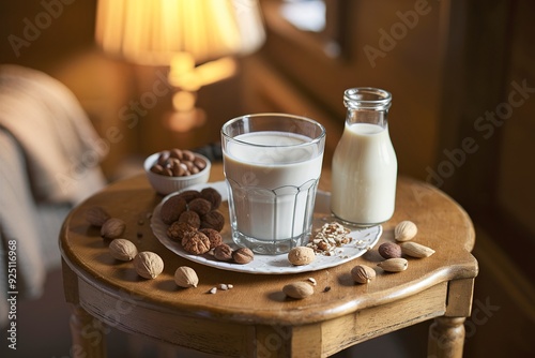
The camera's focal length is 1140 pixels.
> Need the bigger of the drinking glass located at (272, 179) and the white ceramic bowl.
the drinking glass
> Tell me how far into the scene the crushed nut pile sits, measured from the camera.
around 99.9 centimetres
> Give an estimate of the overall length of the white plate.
around 18.8 centimetres
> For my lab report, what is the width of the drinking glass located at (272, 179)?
around 8.0 centimetres
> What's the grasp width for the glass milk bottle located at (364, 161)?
around 5.7 centimetres
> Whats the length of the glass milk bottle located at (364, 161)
around 12.3 centimetres
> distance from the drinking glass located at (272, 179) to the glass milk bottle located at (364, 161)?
around 10.5 centimetres
